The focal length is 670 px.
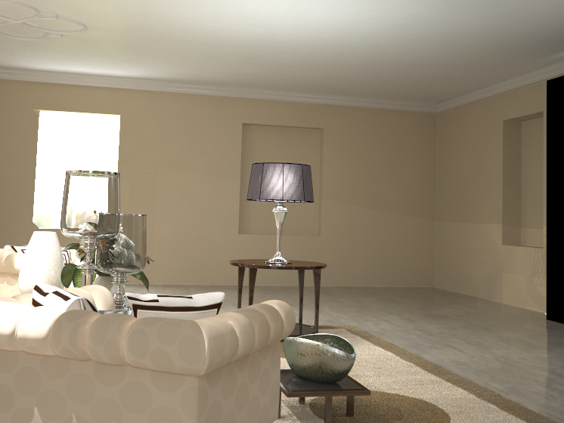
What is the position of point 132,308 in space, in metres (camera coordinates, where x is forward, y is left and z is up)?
(1.84, 0.41, -0.26)

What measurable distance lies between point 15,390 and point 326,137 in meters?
6.68

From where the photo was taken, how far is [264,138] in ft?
27.1

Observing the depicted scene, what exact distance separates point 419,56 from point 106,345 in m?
5.10

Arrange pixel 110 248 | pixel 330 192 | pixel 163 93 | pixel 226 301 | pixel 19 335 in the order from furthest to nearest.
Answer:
pixel 330 192, pixel 163 93, pixel 226 301, pixel 110 248, pixel 19 335

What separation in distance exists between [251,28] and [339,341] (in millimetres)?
3328

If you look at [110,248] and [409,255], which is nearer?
[110,248]

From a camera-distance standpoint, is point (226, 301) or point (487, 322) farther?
point (226, 301)

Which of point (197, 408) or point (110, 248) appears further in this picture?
point (110, 248)

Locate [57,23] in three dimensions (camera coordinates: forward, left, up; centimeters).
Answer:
(546, 187, 157)

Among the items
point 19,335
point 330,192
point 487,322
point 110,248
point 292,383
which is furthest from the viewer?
point 330,192

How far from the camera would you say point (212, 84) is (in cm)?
784

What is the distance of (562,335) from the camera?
5.19 m

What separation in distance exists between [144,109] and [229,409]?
20.6ft

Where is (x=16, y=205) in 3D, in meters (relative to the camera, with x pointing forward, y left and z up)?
(7.40, 2.95, 0.06)

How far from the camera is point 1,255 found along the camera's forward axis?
13.6 feet

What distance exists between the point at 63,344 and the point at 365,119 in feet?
23.0

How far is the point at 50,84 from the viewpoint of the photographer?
7.48 meters

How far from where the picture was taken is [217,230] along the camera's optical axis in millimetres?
7952

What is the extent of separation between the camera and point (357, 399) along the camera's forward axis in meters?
3.10

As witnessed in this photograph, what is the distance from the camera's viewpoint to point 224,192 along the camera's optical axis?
26.2 ft

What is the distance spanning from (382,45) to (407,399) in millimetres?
3580

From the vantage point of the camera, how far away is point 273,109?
320 inches
